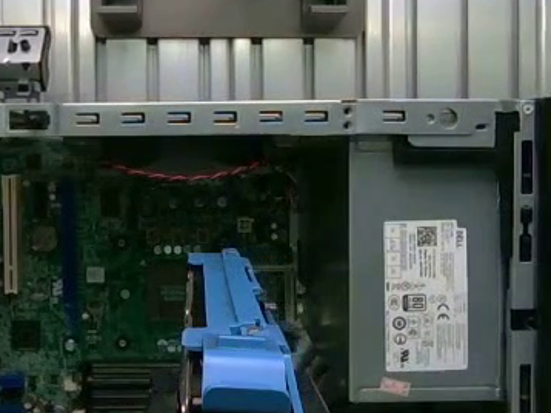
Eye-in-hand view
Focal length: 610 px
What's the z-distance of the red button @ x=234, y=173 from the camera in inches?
The camera can't see the red button from here.

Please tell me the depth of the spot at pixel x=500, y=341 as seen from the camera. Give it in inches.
Roughly 13.1in.

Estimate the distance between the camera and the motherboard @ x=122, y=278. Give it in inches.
Roughly 17.5in.

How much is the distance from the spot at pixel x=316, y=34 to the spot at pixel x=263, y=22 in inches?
Roughly 1.6in.

